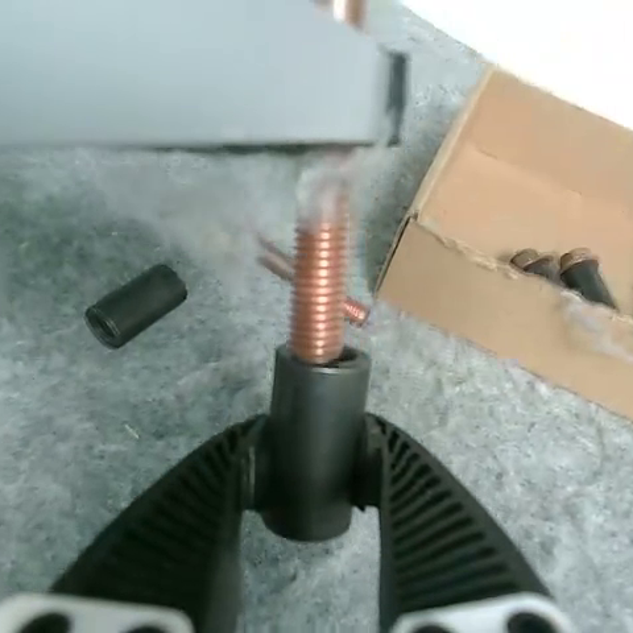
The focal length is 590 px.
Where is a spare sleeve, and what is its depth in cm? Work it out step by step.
Position in the image: (136, 303)
Endpoints: (94, 334), (178, 275)
Size in pixels = √((178 - 94)² + (334 - 275)²) = 103 px
True size ≈ 3.7 cm
Depth = focal length × true size / size in pixels = 590 × 3.7 / 103 = 21.2 cm
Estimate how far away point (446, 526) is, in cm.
9.2
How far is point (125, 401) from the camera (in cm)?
20.5
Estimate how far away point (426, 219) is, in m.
0.304
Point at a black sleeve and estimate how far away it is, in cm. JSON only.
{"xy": [314, 394], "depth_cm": 11.2}
